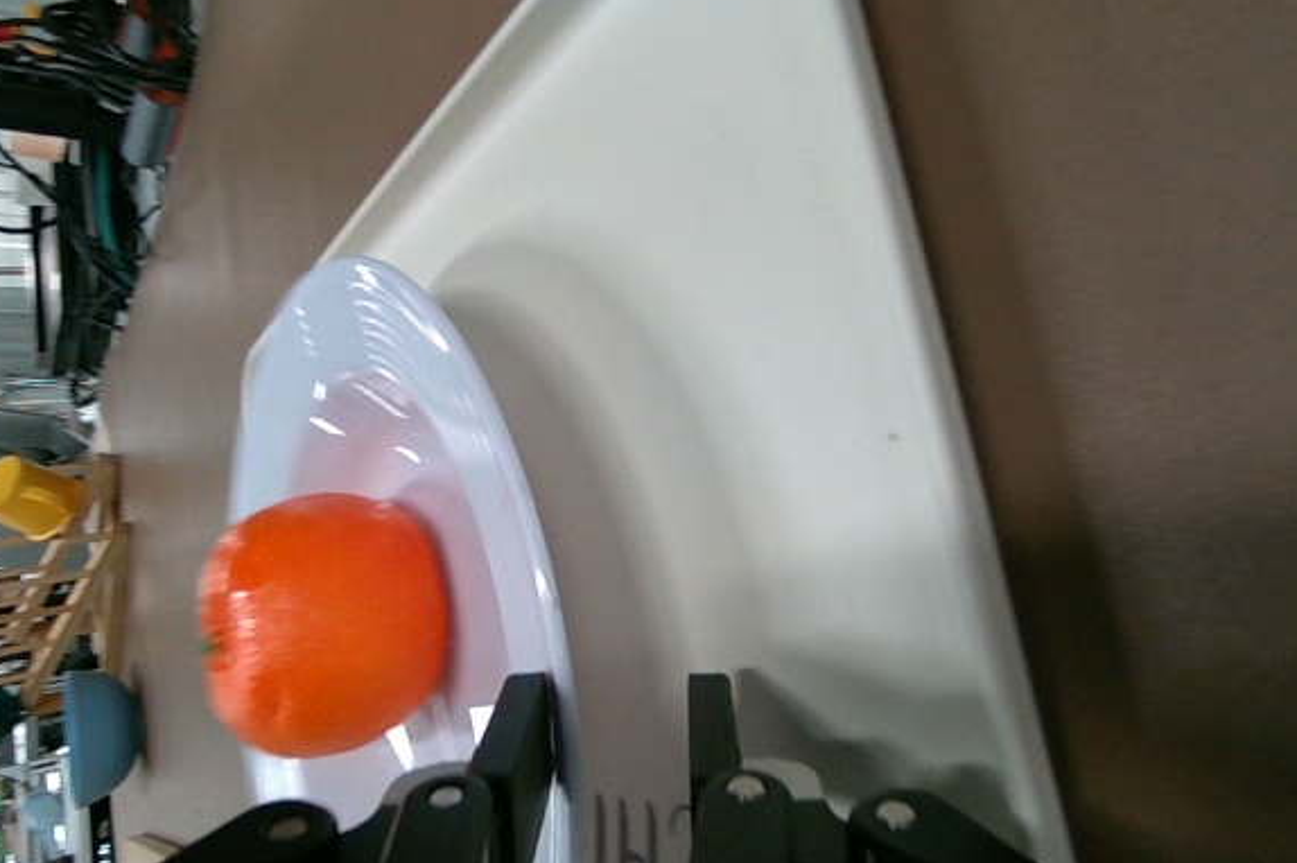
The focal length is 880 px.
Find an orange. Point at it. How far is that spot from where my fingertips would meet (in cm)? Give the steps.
Where the fingertips would meet: at (619, 719), depth ≈ 16.4 cm
Orange: at (321, 590), depth ≈ 22.3 cm
Ahead = object depth - fingertip depth = 22.3 - 16.4 = 5.9 cm
Right of the fingertips ≈ -8.0 cm
Down from the fingertips ≈ -1.1 cm
Straight-line distance = sqrt(ahead^2 + right^2 + down^2) = sqrt(5.9^2 + (-8.0)^2 + (-1.1)^2) = 10.0 cm
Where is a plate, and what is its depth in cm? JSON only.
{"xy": [367, 396], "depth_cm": 25.2}
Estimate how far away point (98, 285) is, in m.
0.872
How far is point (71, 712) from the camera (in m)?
0.842
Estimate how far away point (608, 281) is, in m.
0.198
